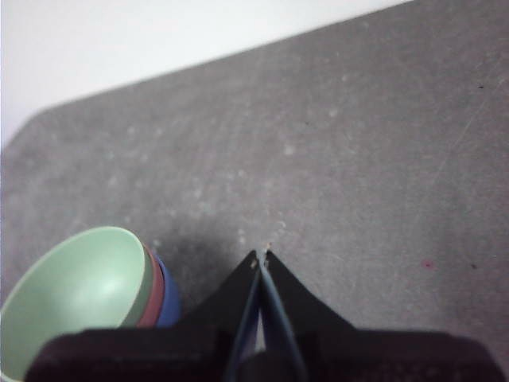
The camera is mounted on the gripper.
Must the jaws be moved left so they line up with the green bowl at (76, 295)? yes
How far in front of the end effector tip, along its axis, is the green bowl at (76, 295)? Use centimetres. 20.8 centimetres
Work out whether, in its camera frame, the gripper shifts up or down to point straight at the green bowl at (76, 295). down
